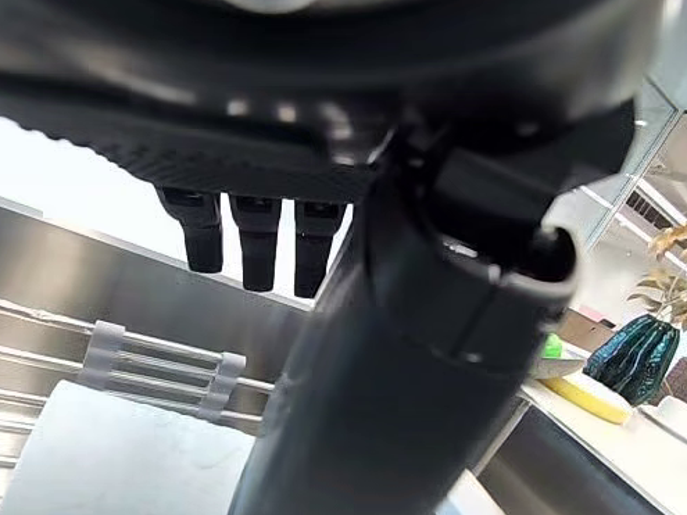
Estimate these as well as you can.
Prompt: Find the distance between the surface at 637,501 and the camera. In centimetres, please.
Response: 45.7 cm

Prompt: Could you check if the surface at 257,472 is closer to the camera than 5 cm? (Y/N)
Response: N

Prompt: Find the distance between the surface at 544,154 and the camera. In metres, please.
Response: 0.055 m

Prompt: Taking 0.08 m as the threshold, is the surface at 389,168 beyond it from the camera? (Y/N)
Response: N

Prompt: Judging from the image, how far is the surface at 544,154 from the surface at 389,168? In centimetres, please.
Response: 1.9 cm

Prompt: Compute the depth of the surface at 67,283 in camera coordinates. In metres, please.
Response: 0.383 m

